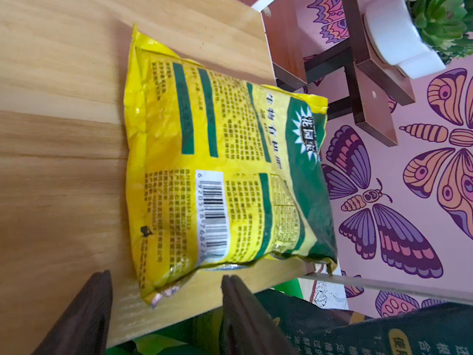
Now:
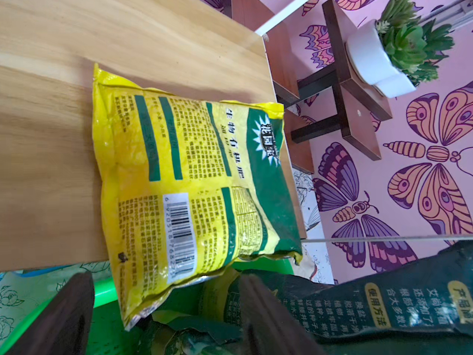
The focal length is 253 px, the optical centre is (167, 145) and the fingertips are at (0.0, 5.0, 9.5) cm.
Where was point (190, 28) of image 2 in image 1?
[161, 7]
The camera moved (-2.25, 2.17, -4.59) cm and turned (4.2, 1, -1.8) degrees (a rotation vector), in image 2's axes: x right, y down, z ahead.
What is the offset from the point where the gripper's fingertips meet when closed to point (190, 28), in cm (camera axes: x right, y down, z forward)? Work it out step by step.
Same point in image 1: (161, 7)
Lens distortion: small
Without the rotation = (161, 7) rotated by (-4.2, -1, 1.8) degrees = (161, 30)
Parallax in x = 161 - 190 = -29 px
Pixels from centre = 161 - 167 = -6 px
Depth = (focal length * move right - pixels from centre * move ahead) / parallax = (253 * (-2.25) - (-6) * (-4.59)) / (-29) = (-569.25 - 27.54) / (-29) = -596.79 / (-29) = 20.6 cm
Right of the camera ≈ 1.9 cm
Down from the camera ≈ -9.0 cm
Offset = (right, down, depth) - fingertips = (1.9, -9.0, 20.6) - (0.0, 5.0, 9.5) = (1.9, -14.0, 11.1) cm
If I closed now, would that point be between the fingertips? no
